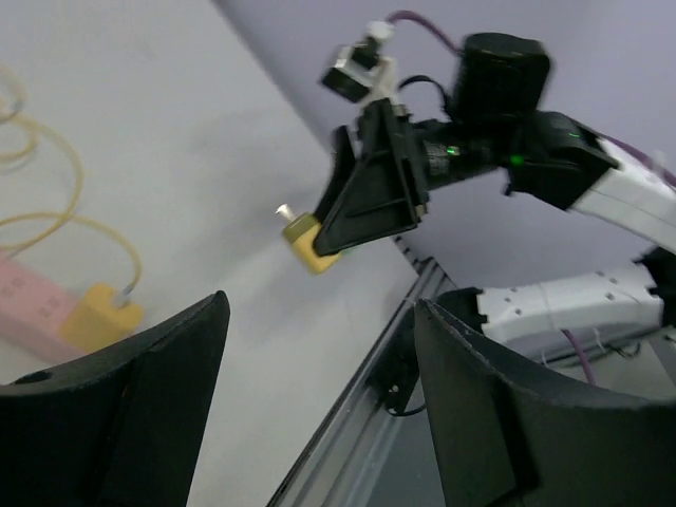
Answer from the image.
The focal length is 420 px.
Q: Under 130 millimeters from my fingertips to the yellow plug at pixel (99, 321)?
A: No.
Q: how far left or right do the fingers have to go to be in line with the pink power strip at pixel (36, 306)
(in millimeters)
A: Should be 223 millimeters to the left.
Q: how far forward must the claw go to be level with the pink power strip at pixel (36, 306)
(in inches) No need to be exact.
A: Close to 3 inches.
